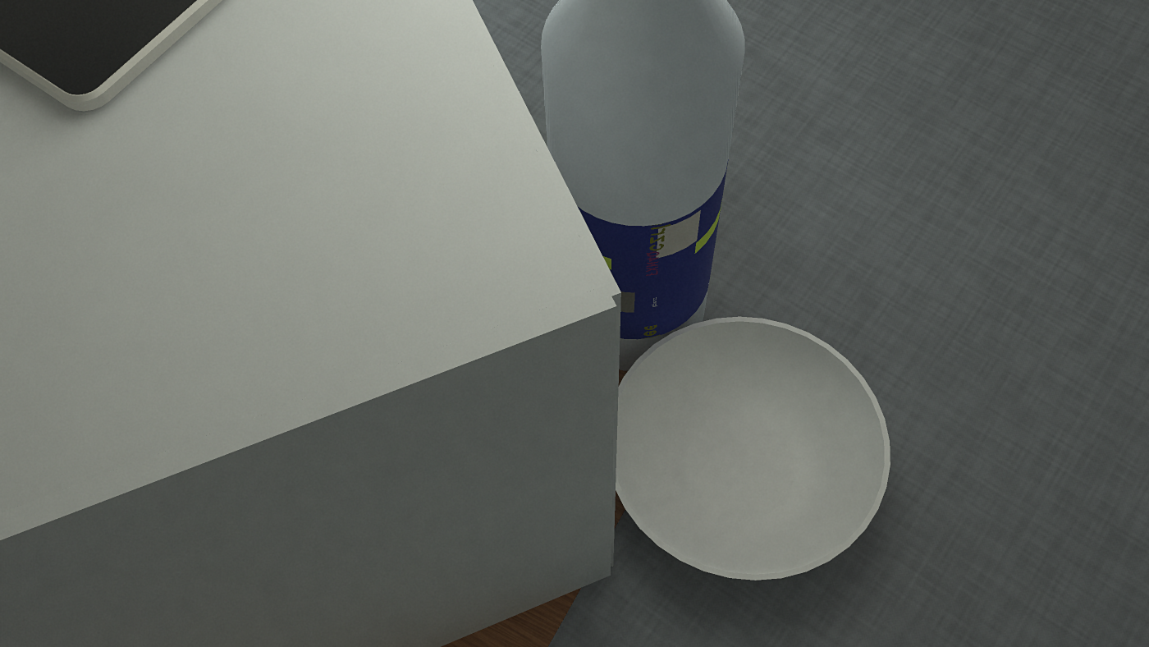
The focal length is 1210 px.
The point at 838,176 or the point at 851,400, farther from camera?
the point at 838,176

Does the gap between the lens and the bowl at 749,448 exceed 40 cm? True or false?
true

From the camera, how far is the point at 81,419, in cm? Round it.
approx. 37 cm

What is the distance between the point at 390,181 and the bowl at 749,448, measured point to point, in cm? Round it.
approx. 33 cm

In this image, which is closer: the point at 366,618 or the point at 390,181?
the point at 390,181

Which has the larger distance to the camera, the point at 130,98 or the point at 551,607?
the point at 551,607

